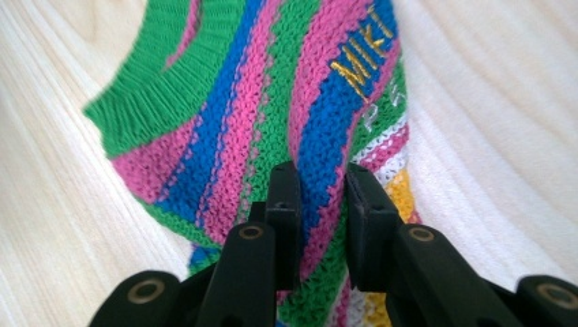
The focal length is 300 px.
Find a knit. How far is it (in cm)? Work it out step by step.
Location: (258, 85)
Endpoints: (112, 162), (405, 162)
Span in the image = 405 - 112 = 293 px
Physical span ≈ 10.4 cm
Depth = focal length * physical span / span in the image = 300 * 10.4 / 293 = 10.6 cm
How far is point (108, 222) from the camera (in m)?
0.130
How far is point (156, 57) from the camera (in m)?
0.119
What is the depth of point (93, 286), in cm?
12.8
